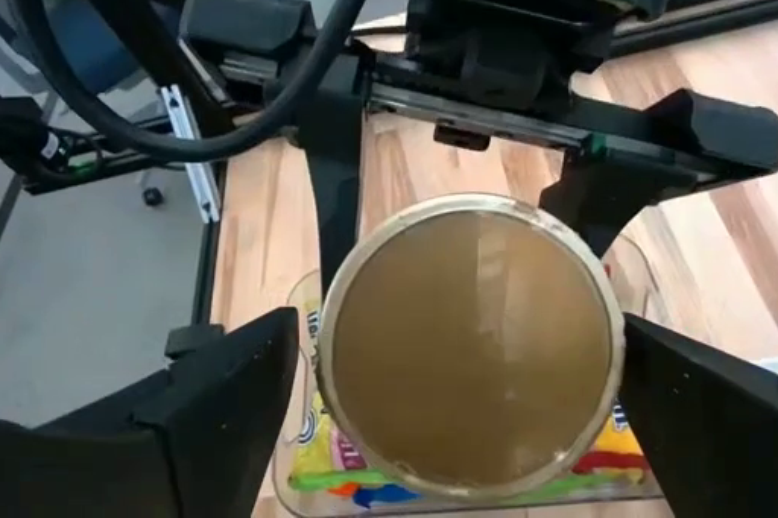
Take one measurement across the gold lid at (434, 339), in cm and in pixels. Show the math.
Real size ≈ 5.8 cm
Edge pixels: (323, 321), (619, 371)
Size in the image = √((619 − 323)² + (371 − 321)²) = 300 px
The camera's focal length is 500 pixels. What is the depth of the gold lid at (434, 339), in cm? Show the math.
Depth = focal length × real size / size in the image = 500 × 5.8 / 300 = 9.7 cm
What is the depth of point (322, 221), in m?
0.148
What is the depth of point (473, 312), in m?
0.095
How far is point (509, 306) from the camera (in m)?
0.095
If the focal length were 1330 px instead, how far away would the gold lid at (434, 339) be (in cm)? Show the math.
Depth = focal length × real size / size in the image = 1330 × 5.8 / 300 = 25.7 cm
